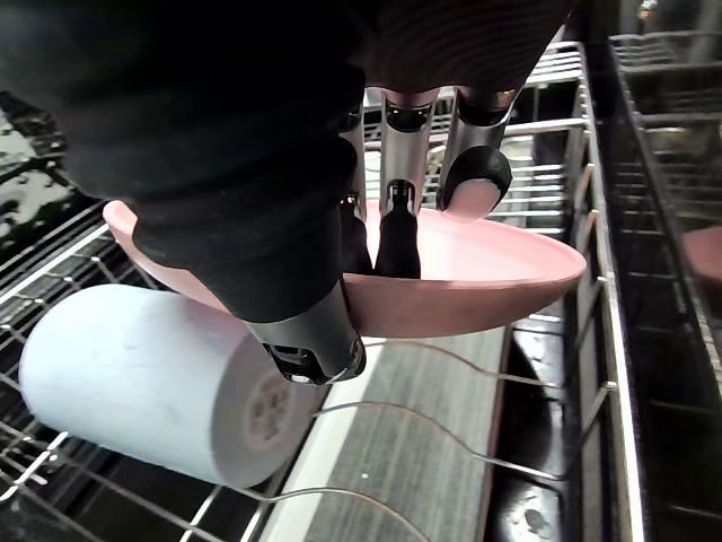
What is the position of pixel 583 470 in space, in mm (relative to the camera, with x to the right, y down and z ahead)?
(96, 78, 141)

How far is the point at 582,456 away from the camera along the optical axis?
146mm

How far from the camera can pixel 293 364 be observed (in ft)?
0.298

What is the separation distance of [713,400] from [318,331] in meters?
0.131

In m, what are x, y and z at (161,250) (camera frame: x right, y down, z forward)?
(-0.033, -0.006, 0.059)

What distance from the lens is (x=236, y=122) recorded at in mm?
42

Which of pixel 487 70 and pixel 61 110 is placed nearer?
pixel 61 110

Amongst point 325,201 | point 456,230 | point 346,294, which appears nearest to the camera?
point 325,201

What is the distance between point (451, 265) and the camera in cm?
21.1

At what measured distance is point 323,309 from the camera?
0.245 ft

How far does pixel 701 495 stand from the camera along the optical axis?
105mm

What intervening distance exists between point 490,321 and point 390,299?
0.032 metres

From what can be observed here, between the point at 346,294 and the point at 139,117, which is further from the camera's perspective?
the point at 346,294

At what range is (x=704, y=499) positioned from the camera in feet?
0.341

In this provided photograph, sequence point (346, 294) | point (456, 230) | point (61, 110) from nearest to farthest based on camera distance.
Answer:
1. point (61, 110)
2. point (346, 294)
3. point (456, 230)

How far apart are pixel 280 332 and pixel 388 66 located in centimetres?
6.0

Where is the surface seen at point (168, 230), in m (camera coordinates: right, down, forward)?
(-0.029, -0.008, 0.053)

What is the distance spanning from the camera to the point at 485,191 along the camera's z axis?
119 millimetres

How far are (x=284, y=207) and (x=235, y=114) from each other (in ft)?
0.046

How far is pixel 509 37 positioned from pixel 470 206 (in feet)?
0.219

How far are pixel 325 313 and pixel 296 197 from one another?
0.100 ft

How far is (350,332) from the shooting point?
8.8 centimetres
